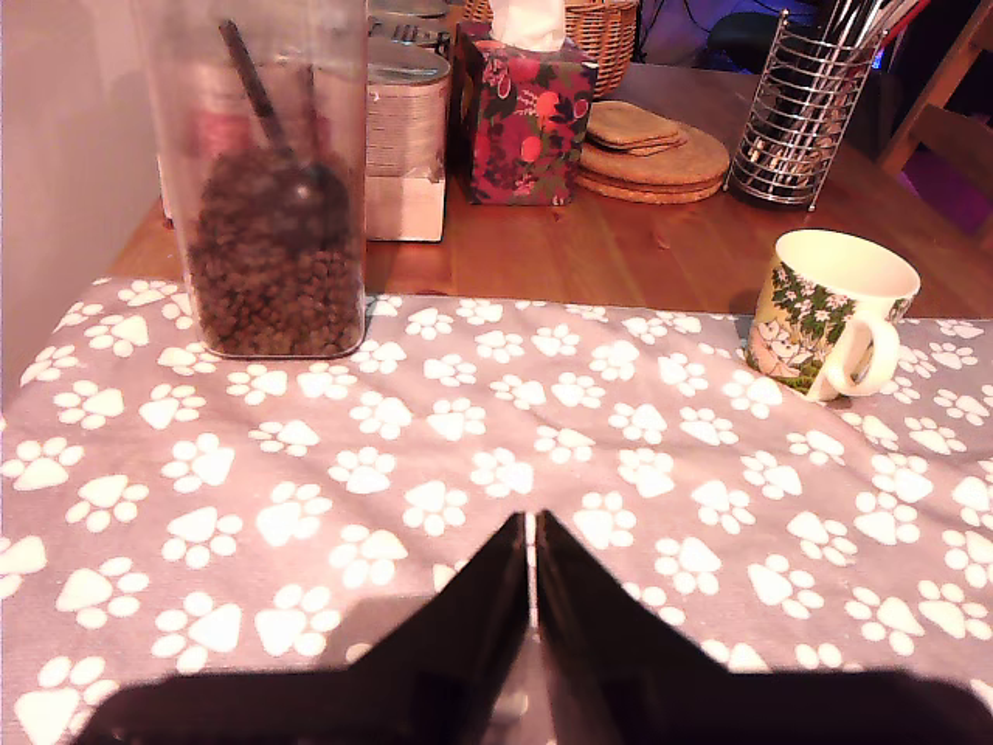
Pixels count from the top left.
<question>Before I do anything, I need to know how wide the floral tissue box at (528, 123) is. (Unit: centimetres)</question>
<answer>10.6 cm</answer>
<question>Before I do anything, I need to know how wide the cream mug at (823, 315) is. (Unit: centimetres)</question>
<answer>8.2 cm</answer>
<question>Please tell me the depth of the floral tissue box at (528, 123) as seen from the camera. (Unit: centimetres)</question>
<answer>57.5 cm</answer>
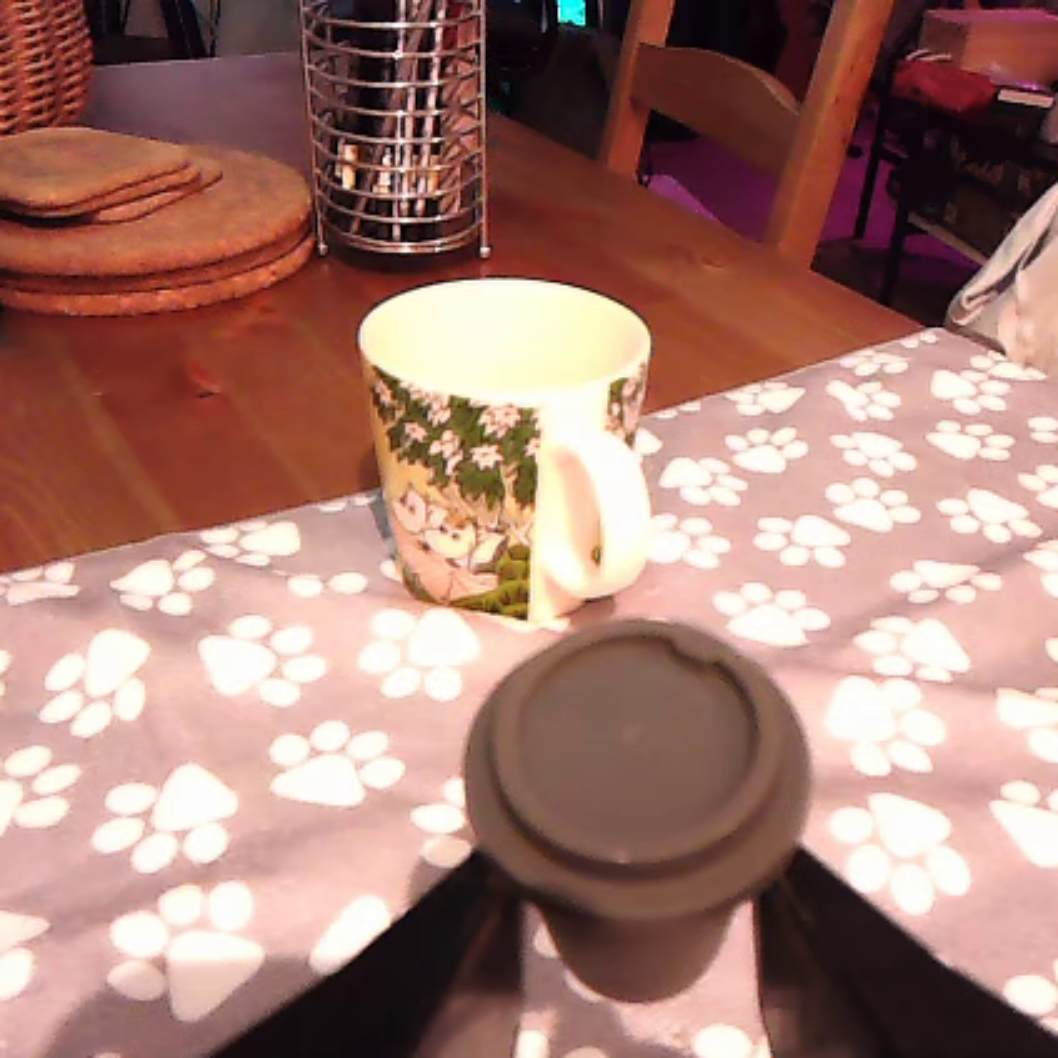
<question>Please tell me the depth of the coffee cup at (501, 438) as seen from the camera. (Unit: centimetres)</question>
<answer>29.9 cm</answer>
